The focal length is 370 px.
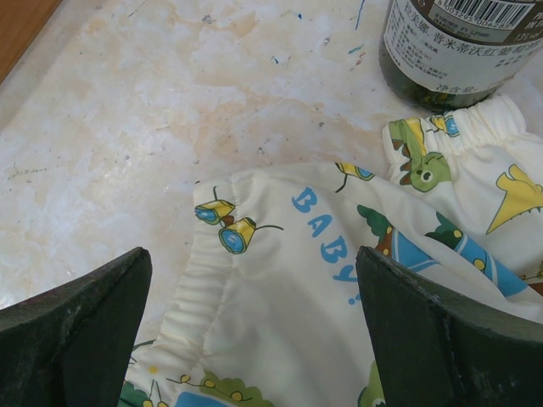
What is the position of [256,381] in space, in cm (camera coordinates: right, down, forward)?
(-0.7, 7.8, 15.9)

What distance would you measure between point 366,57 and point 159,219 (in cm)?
17.0

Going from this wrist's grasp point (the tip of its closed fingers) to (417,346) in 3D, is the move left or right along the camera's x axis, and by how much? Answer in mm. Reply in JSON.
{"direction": "right", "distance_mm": 44}

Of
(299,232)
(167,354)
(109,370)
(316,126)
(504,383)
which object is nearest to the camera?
(504,383)

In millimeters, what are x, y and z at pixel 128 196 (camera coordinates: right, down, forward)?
(-97, -5, 247)

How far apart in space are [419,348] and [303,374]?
0.075m

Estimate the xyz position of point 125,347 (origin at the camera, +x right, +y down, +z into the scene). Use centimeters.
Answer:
(-4.9, 4.8, 11.9)

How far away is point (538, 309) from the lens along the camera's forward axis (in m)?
0.143

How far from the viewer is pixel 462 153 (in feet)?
0.653

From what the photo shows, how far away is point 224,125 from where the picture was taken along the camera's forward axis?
0.798 ft

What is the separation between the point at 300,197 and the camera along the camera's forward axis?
195mm

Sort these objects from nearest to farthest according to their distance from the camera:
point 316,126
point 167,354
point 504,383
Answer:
point 504,383 → point 167,354 → point 316,126

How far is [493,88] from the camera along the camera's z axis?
18.7cm

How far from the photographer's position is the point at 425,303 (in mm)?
90

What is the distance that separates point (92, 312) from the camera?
95 millimetres

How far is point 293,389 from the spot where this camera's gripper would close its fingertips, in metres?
0.058

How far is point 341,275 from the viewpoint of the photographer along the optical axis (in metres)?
0.177

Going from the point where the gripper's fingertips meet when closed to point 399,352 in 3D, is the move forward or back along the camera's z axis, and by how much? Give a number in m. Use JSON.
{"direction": "back", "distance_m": 0.043}

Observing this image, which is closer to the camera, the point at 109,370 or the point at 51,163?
the point at 109,370

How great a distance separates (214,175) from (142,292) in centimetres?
11.7

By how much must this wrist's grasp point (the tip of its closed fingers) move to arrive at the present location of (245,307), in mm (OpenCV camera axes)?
(-5, 29, 30)

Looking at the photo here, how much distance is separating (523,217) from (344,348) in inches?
4.28

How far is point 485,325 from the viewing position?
0.075 metres

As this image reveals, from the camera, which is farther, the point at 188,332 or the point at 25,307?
the point at 188,332

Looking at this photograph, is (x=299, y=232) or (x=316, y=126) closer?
(x=299, y=232)

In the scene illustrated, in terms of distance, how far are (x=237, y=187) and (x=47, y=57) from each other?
19.2 cm

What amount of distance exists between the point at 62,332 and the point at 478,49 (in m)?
0.173
